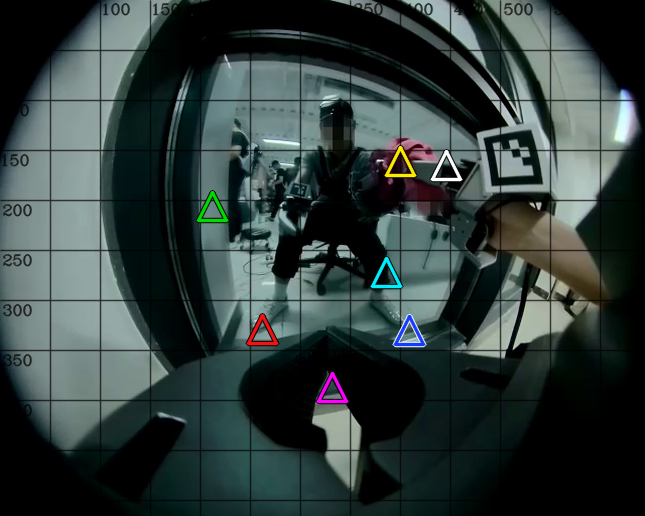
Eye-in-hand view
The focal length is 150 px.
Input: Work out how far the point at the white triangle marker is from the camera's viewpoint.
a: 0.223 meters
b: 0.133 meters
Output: b
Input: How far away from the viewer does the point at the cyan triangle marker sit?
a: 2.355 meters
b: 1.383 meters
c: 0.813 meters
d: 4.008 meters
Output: c
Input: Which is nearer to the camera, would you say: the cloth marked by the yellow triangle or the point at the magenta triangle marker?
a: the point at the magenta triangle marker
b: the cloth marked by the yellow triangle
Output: b
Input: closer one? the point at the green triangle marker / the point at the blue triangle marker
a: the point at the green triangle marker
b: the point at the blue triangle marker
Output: a
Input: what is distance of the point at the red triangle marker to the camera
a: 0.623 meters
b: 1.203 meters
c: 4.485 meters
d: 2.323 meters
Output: a
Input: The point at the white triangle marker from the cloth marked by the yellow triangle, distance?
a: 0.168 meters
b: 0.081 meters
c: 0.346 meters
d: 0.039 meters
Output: b
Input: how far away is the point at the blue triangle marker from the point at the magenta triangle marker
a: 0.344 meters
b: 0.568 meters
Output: a
